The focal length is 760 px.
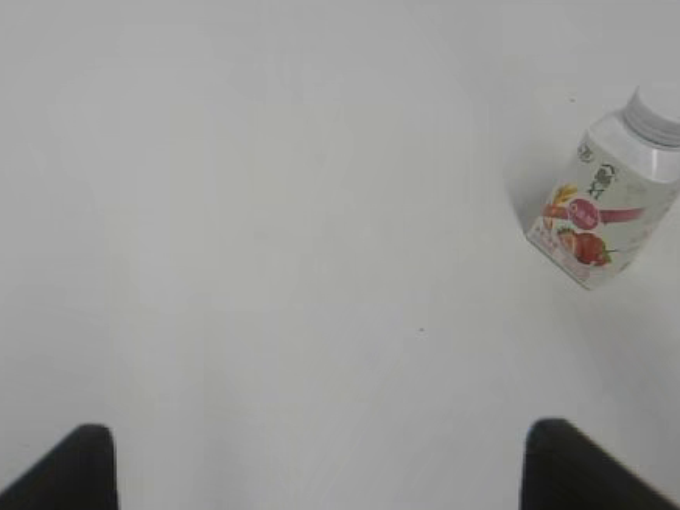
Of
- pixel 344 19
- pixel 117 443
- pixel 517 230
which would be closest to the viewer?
pixel 117 443

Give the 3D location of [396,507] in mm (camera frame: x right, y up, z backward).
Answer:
(27, -121, -370)

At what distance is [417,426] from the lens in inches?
15.84

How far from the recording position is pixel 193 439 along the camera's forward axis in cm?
37.9

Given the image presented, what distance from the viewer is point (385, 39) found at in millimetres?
655

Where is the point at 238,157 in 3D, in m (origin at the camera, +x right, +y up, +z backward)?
(-0.070, 0.068, -0.528)

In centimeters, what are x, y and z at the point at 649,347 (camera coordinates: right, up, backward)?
(18.1, -5.4, -46.1)

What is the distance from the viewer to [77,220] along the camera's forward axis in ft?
1.534

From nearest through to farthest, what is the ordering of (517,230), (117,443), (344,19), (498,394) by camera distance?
(117,443)
(498,394)
(517,230)
(344,19)

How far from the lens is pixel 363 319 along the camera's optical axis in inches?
17.56

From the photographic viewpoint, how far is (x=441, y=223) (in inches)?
20.04

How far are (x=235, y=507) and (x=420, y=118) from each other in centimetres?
33.6

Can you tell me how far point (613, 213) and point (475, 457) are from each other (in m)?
0.165

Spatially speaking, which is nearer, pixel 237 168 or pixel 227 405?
pixel 227 405

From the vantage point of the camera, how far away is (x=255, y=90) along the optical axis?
58.3cm

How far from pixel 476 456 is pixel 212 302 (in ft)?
0.549

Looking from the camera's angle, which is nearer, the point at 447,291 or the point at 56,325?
the point at 56,325

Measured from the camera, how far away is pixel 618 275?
19.61 inches

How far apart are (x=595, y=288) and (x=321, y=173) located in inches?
7.58

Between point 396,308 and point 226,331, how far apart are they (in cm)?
10.2

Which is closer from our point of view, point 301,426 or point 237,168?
point 301,426

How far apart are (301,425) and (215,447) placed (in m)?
0.045

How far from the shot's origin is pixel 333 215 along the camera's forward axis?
50.1cm
